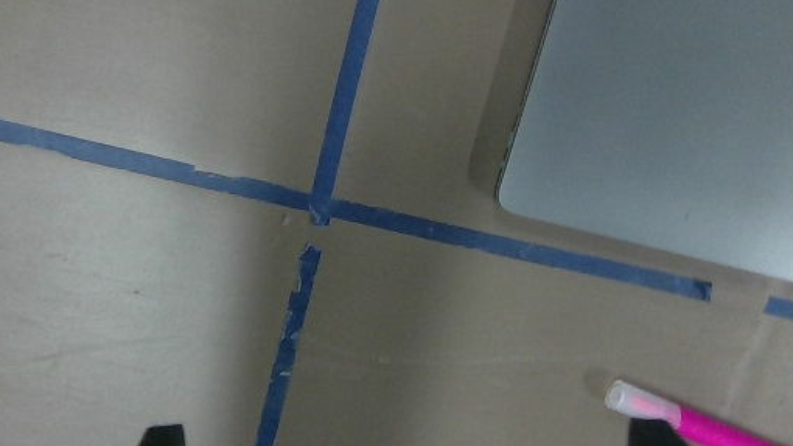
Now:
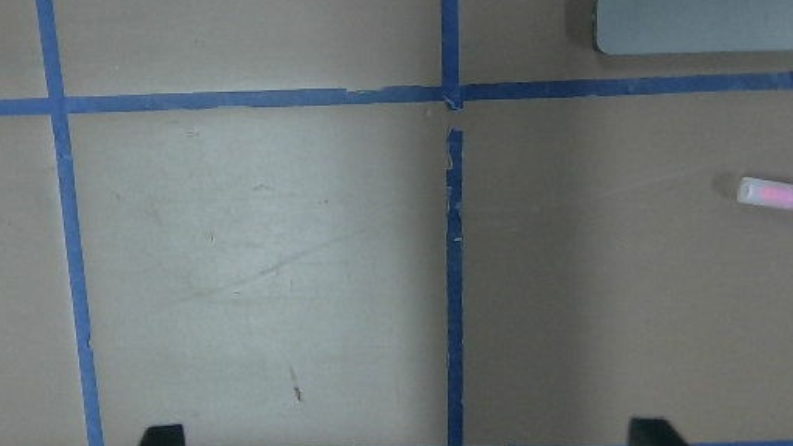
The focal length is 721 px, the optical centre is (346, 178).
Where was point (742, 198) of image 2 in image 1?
[611, 402]
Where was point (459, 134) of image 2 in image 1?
[317, 254]
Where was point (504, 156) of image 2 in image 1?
[362, 292]
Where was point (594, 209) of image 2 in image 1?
[448, 375]
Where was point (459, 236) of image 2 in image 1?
[287, 371]
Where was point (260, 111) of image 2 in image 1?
[79, 164]
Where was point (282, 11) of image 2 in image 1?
[136, 52]
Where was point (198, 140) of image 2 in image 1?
out of view
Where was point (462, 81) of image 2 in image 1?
[335, 194]
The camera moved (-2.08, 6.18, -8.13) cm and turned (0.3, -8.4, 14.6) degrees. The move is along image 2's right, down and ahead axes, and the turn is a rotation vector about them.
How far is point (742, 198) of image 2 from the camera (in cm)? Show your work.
In image 1: (611, 402)
Lens distortion: small
Without the rotation = (611, 402) rotated by (-0.3, 8.4, -14.6) degrees = (792, 329)
Shift in y = 329 - 198 = 131 px
Pixels from centre = 329 - 178 = 151 px
Depth = (focal length × move down - pixels from centre × move ahead) / shift = (721 × 6.18 - 151 × (-8.13)) / 131 = (4455.78 - (-1227.63)) / 131 = 5683.41 / 131 = 43.4 cm
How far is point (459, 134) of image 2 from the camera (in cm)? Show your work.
In image 1: (317, 254)
Lens distortion: small
Without the rotation = (317, 254) rotated by (-0.3, 8.4, -14.6) degrees = (443, 250)
Shift in y = 250 - 134 = 116 px
Pixels from centre = 250 - 178 = 72 px
Depth = (focal length × move down - pixels from centre × move ahead) / shift = (721 × 6.18 - 72 × (-8.13)) / 116 = (4455.78 - (-585.36)) / 116 = 5041.14 / 116 = 43.5 cm
